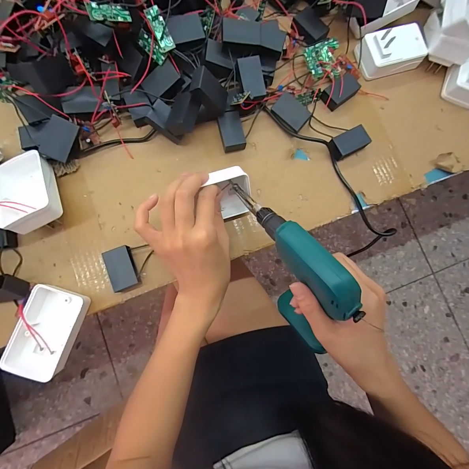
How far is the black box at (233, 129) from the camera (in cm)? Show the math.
Endpoints: (226, 111), (236, 151)
Actual size: about 5.5 cm
Size in pixels = sqrt((236 - 226)^2 + (151 - 111)^2) = 41 px
Focal length: about 260 px
Distance from the camera = focal length * actual size / size in pixels = 260 * 5.5 / 41 = 34.9 cm
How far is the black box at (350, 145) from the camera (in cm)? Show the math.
Endpoints: (331, 152), (367, 134)
Actual size: about 5.5 cm
Size in pixels = sqrt((367 - 331)^2 + (152 - 134)^2) = 40 px
Distance from the camera = focal length * actual size / size in pixels = 260 * 5.5 / 40 = 35.8 cm
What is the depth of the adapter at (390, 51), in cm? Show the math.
Endpoints: (356, 60), (424, 41)
Actual size: about 10.1 cm
Size in pixels = sqrt((424 - 356)^2 + (60 - 41)^2) = 71 px
Distance from the camera = focal length * actual size / size in pixels = 260 * 10.1 / 71 = 37.0 cm
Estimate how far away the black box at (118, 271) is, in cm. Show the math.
Endpoints: (114, 248), (128, 289)
Actual size: about 5.1 cm
Size in pixels = sqrt((128 - 114)^2 + (289 - 248)^2) = 43 px
Distance from the camera = focal length * actual size / size in pixels = 260 * 5.1 / 43 = 30.8 cm
